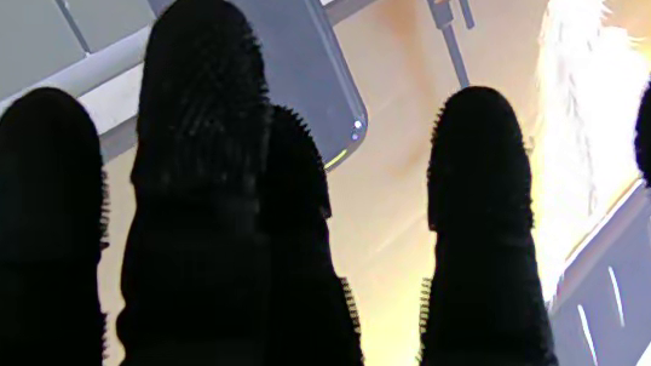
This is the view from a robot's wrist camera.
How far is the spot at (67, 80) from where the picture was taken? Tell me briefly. Depth: 38.5 centimetres.
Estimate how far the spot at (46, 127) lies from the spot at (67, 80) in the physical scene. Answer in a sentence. That's roughly 31.3 centimetres.
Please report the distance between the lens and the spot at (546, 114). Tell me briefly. About 66.1 centimetres.
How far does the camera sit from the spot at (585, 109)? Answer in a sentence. It's about 69.8 centimetres away.
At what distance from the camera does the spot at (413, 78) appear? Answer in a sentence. It's about 55.0 centimetres away.
